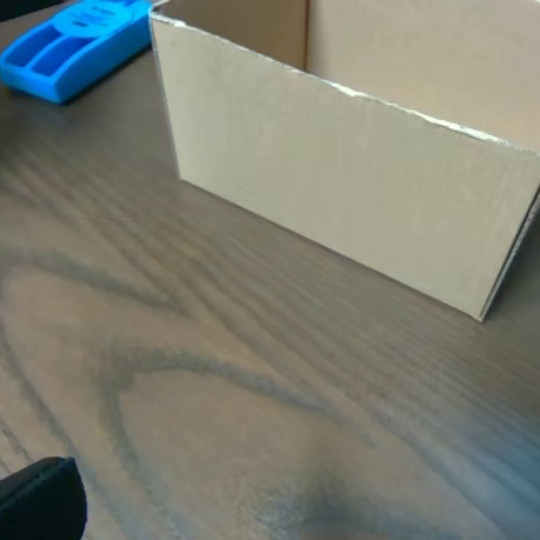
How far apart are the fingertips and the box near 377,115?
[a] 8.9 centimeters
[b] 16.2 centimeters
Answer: [b]
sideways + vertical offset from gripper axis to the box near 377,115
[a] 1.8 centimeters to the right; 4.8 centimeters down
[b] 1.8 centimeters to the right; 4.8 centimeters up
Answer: [b]
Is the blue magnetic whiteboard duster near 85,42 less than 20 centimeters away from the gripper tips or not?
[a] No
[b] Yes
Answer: [a]
